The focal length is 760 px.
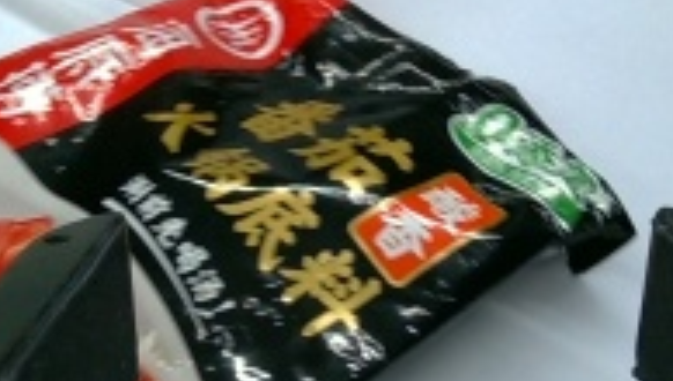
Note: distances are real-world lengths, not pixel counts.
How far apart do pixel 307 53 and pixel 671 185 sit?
11.1cm

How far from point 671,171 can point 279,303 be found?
0.134 meters

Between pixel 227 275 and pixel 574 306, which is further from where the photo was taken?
pixel 574 306

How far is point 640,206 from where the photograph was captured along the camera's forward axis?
0.213 metres

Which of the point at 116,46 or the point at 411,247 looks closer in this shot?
the point at 411,247

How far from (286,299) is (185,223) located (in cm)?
2.8

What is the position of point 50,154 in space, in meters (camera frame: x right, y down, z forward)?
(-0.068, -0.009, 0.179)

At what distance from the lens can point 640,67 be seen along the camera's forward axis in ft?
0.838

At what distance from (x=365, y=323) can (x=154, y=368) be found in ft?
0.138

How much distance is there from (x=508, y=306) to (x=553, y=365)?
1.8 cm

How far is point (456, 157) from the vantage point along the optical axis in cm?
17.7

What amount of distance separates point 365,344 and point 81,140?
0.283 feet

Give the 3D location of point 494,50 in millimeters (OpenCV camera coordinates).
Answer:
(54, -49, 263)

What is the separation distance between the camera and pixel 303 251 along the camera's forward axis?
15.8cm

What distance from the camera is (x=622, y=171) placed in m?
0.223

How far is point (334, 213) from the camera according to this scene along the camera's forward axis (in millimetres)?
162

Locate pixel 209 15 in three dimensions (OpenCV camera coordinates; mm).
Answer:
(-38, -52, 226)

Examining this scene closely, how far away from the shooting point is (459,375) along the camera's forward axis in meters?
0.176

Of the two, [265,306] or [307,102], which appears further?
[307,102]

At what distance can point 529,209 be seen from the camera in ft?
0.547

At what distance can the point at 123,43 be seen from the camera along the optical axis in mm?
206
